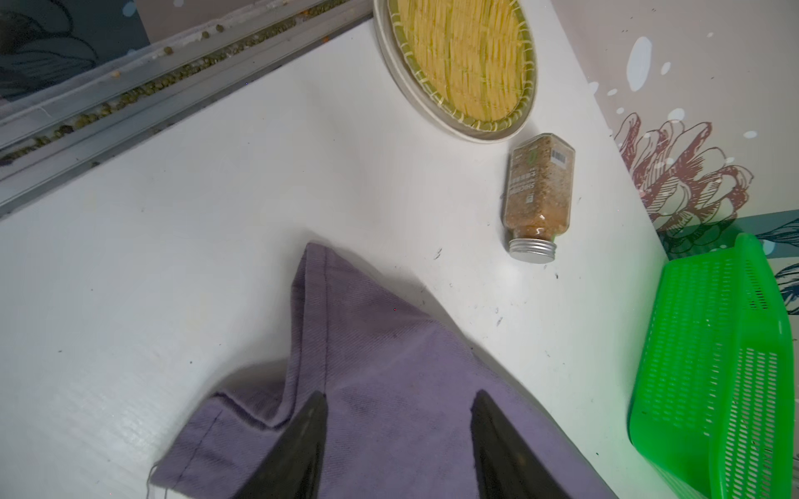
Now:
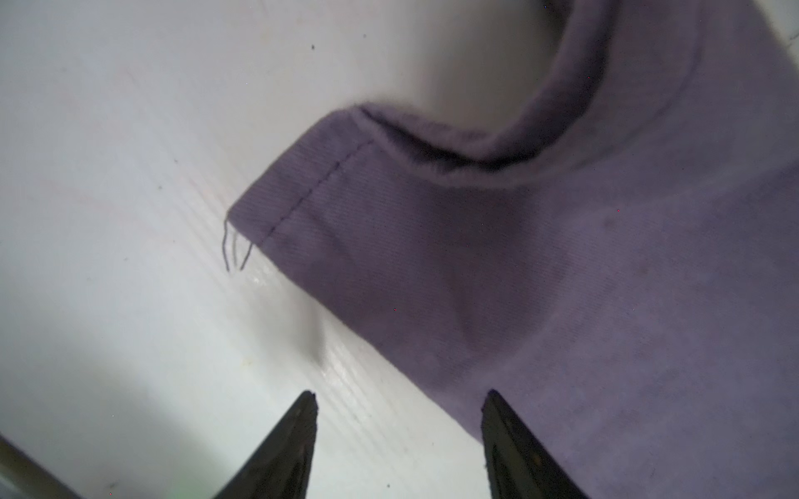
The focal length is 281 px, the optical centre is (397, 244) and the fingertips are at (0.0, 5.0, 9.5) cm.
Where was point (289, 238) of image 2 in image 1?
[192, 476]
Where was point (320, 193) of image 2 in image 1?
[207, 439]
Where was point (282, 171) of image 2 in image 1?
[182, 441]
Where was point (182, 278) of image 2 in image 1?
out of view
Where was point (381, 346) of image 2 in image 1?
out of view
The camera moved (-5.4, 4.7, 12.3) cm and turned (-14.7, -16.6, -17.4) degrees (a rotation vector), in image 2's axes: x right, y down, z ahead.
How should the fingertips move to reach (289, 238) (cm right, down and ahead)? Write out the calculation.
In image 1: (192, 476)
Lens distortion: small, but non-square pixels can throw off triangulation
Depth: about 9.5 cm
Right of the camera = (x - centre x) * depth / focal length = (289 - 397) * 9.5 / 281 = -3.7 cm
Down from the camera = (y - centre y) * depth / focal length = (238 - 244) * 9.5 / 281 = -0.2 cm
From the fingertips = (right, down, depth) - fingertips = (-3.7, -0.2, 9.5) - (0.0, 5.0, 9.5) = (-3.7, -5.2, 0.0) cm
Would the fingertips close on that exact spot? no
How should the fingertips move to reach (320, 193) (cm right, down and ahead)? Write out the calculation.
In image 1: (207, 439)
Lens distortion: small, but non-square pixels can throw off triangulation
Depth: about 9.6 cm
Right of the camera = (x - centre x) * depth / focal length = (320 - 397) * 9.6 / 281 = -2.6 cm
Down from the camera = (y - centre y) * depth / focal length = (193 - 244) * 9.6 / 281 = -1.7 cm
From the fingertips = (right, down, depth) - fingertips = (-2.6, -1.7, 9.6) - (0.0, 5.0, 9.5) = (-2.6, -6.7, 0.1) cm
Would the fingertips close on that exact spot? no
